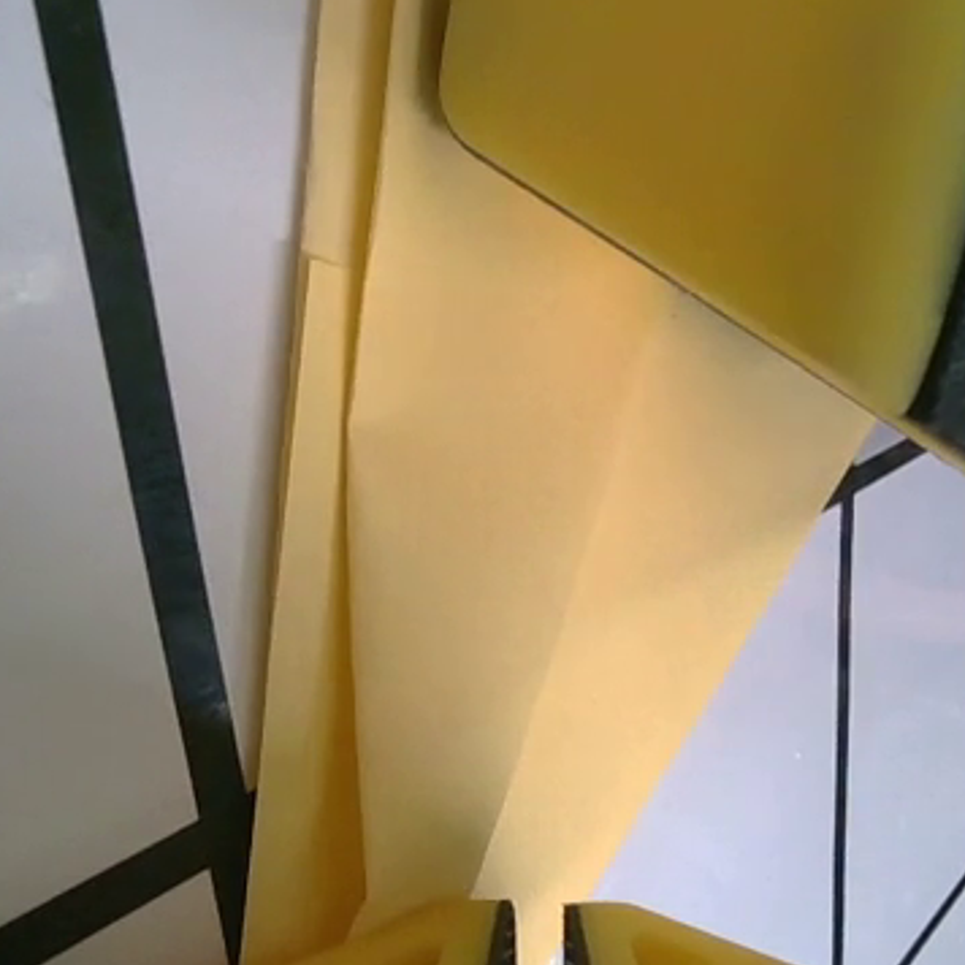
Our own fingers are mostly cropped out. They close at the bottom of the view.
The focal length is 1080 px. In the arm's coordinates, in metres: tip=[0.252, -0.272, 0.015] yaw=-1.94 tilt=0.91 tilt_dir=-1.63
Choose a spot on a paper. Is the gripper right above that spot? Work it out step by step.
Paper: pixel (578, 483)
Going straight down, the gripper lands at: (469, 916)
Error right in the image ≈ 0.014 m
Error up in the image ≈ 0.038 m
Image right, in the arm's axes = (cos(yaw), sin(yaw)) = (cos(-1.94), sin(-1.94)) = (-0.361, -0.933)
Image up, in the arm's axes = (-sin(yaw), cos(yaw)) = (0.933, -0.361)
Move = error right · image right + error up · image up = 0.014 · (-0.361, -0.933) + 0.038 · (0.933, -0.361) = (0.030, -0.027) m
New position = tip + move = (0.252, -0.272) + (0.030, -0.027) = (0.282, -0.299) m
Length of the move = √(0.030² + (-0.027)²) = 0.040 m
Lined up (within 0.02 m)? 0.040 ≥ 0.02, so no
